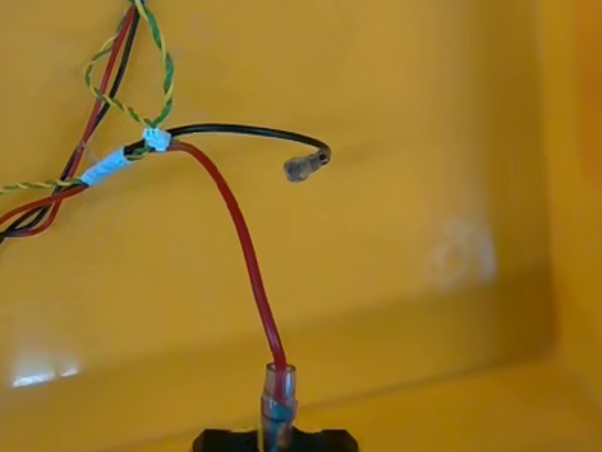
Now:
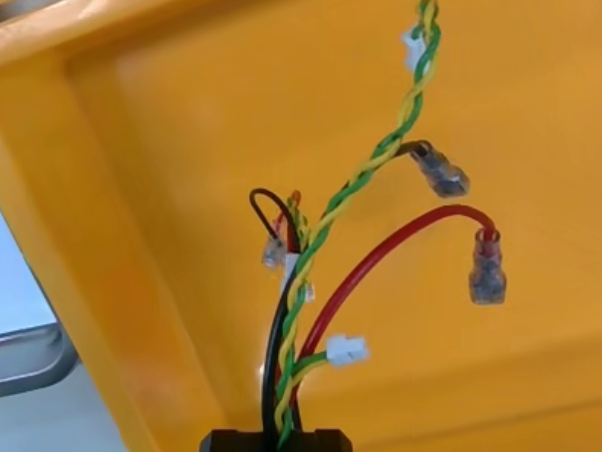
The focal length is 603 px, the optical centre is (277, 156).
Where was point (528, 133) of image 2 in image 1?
[263, 44]
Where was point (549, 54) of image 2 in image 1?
out of view
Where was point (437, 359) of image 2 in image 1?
[129, 355]
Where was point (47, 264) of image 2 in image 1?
out of view
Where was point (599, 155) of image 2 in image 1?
[349, 88]
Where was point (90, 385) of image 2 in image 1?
out of view
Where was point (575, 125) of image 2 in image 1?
[322, 42]
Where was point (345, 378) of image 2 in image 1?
out of view
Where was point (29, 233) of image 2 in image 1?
out of view
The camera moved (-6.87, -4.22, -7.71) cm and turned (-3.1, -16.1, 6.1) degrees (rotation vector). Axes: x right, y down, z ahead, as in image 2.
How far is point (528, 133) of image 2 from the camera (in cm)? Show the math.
In image 1: (263, 44)
Lens distortion: small
Corrected for the turn = (263, 44) rotated by (3.1, 16.1, -6.1) degrees = (422, -1)
Parallax in y = -1 - 133 = -134 px
Pixels from centre = -1 - 156 = -157 px
Depth = (focal length * move down - pixels from centre * move ahead) / parallax = (603 * (-4.22) - (-157) * (-7.71)) / (-134) = (-2544.66 - 1210.47) / (-134) = -3755.13 / (-134) = 28.0 cm
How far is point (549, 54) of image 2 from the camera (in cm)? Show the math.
In image 1: out of view, so can't triangulate
Depth by eye ~ 26.9 cm
